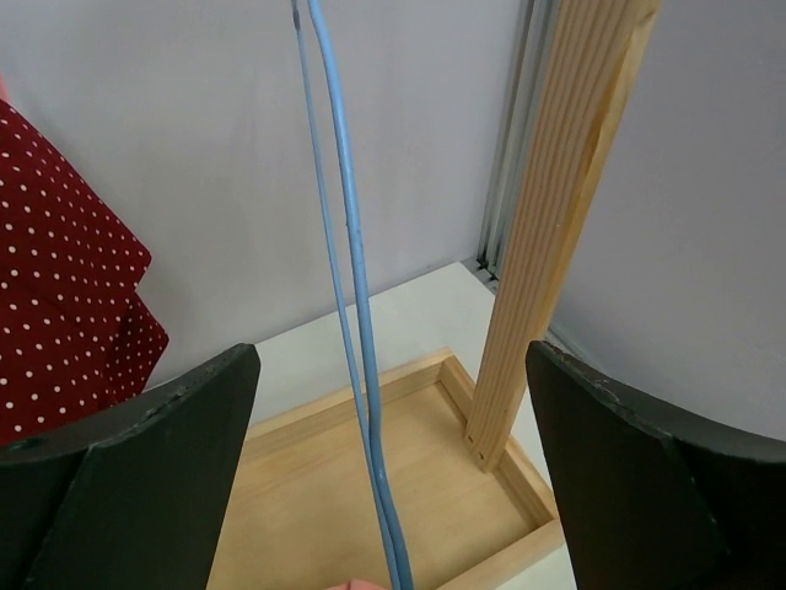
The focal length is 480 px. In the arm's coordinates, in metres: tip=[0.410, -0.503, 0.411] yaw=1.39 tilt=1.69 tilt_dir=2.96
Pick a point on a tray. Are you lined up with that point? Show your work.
Tray: at (284, 479)
Spot straight below the gripper: below the picture
Error right in the picture: about -0.111 m
Error up in the picture: about 0.138 m
Picture right, in the arm's axes = (cos(yaw), sin(yaw)) = (cos(1.39), sin(1.39)) = (0.180, 0.984)
Picture up, in the arm's axes = (-sin(yaw), cos(yaw)) = (-0.984, 0.180)
Move = error right * picture right + error up * picture up = -0.111 * (0.180, 0.984) + 0.138 * (-0.984, 0.180) = (-0.156, -0.084) m
New position = tip + move = (0.410, -0.503) + (-0.156, -0.084) = (0.254, -0.587) m
Distance to move = sqrt((-0.156)^2 + (-0.084)^2) = 0.177 m
Lined up (within 0.02 m)? 0.177 >= 0.02, so no
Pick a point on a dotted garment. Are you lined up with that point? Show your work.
Dotted garment: at (60, 271)
Spot straight below the gripper: below the picture
Error right in the picture: about -0.197 m
Error up in the picture: about 0.120 m
Picture right, in the arm's axes = (cos(yaw), sin(yaw)) = (cos(1.39), sin(1.39)) = (0.180, 0.984)
Picture up, in the arm's axes = (-sin(yaw), cos(yaw)) = (-0.984, 0.180)
Move = error right * picture right + error up * picture up = -0.197 * (0.180, 0.984) + 0.120 * (-0.984, 0.180) = (-0.154, -0.172) m
New position = tip + move = (0.410, -0.503) + (-0.154, -0.172) = (0.256, -0.675) m
Distance to move = sqrt((-0.154)^2 + (-0.172)^2) = 0.231 m
Lined up (within 0.02 m)? 0.231 >= 0.02, so no
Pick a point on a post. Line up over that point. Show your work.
Post: at (553, 221)
Spot straight below the gripper: below the picture
Error right in the picture: about 0.098 m
Error up in the picture: about 0.143 m
Picture right, in the arm's axes = (cos(yaw), sin(yaw)) = (cos(1.39), sin(1.39)) = (0.180, 0.984)
Picture up, in the arm's axes = (-sin(yaw), cos(yaw)) = (-0.984, 0.180)
Move = error right * picture right + error up * picture up = 0.098 * (0.180, 0.984) + 0.143 * (-0.984, 0.180) = (-0.123, 0.122) m
New position = tip + move = (0.410, -0.503) + (-0.123, 0.122) = (0.287, -0.381) m
Distance to move = sqrt((-0.123)^2 + 0.122^2) = 0.173 m
Already lined up (within 0.02 m)? 0.173 >= 0.02, so no
